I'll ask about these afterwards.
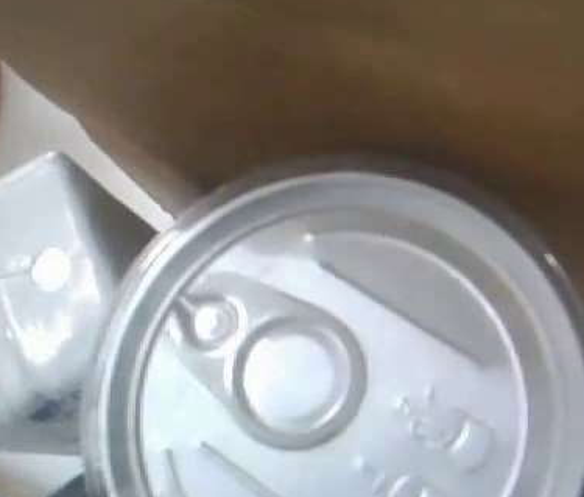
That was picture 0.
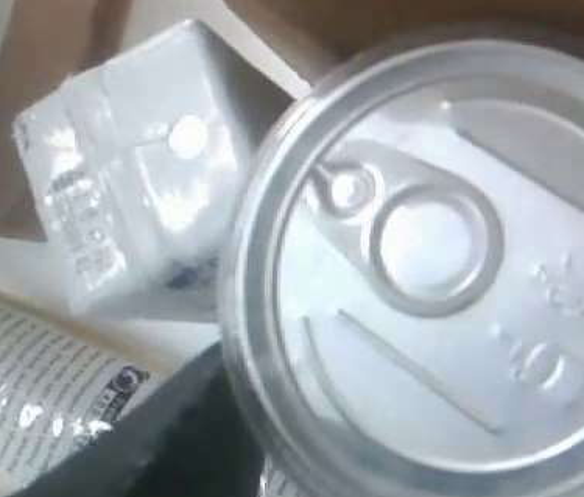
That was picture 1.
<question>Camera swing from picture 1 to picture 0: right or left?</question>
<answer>Right.</answer>
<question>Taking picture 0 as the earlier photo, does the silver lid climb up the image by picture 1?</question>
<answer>Yes.</answer>
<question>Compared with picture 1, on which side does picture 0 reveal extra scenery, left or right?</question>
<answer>Right.</answer>
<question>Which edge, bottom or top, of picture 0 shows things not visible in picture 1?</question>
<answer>Top.</answer>
